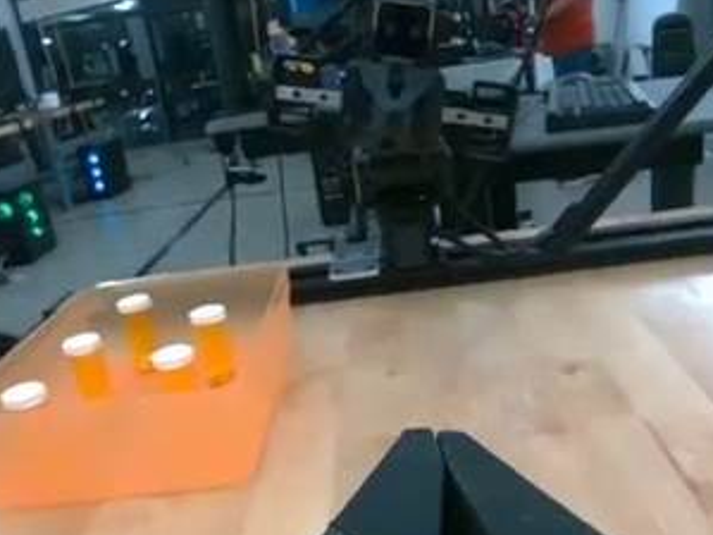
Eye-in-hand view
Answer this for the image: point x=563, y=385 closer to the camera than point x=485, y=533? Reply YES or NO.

NO

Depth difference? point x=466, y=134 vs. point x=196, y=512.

approximately 16.6 cm

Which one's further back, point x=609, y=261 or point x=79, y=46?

point x=79, y=46

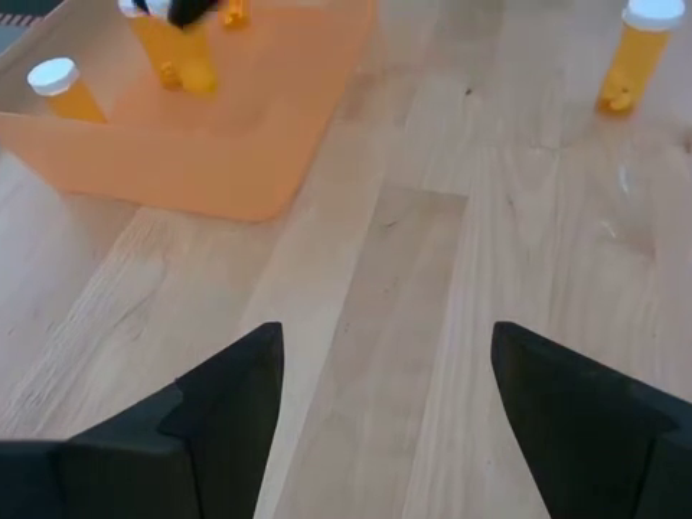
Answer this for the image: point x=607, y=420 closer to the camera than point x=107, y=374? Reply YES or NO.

YES

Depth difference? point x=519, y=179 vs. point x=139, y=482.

approximately 21.1 cm

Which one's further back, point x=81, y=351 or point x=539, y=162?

point x=539, y=162

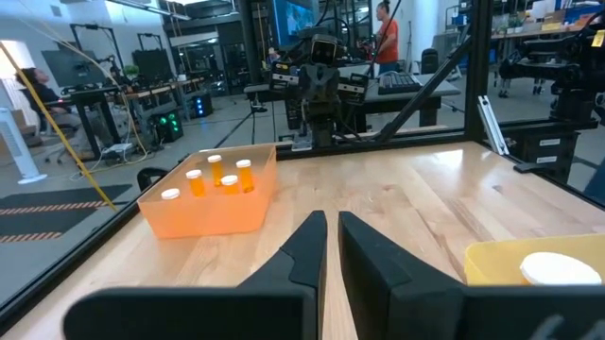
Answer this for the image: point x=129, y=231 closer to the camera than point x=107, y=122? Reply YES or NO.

YES

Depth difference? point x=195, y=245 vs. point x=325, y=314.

approximately 14.7 cm

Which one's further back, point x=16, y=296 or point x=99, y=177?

point x=99, y=177

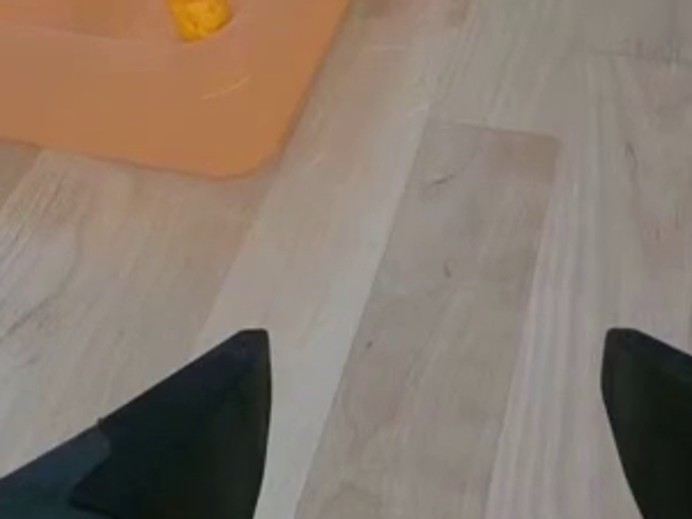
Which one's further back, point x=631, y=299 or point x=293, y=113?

point x=293, y=113

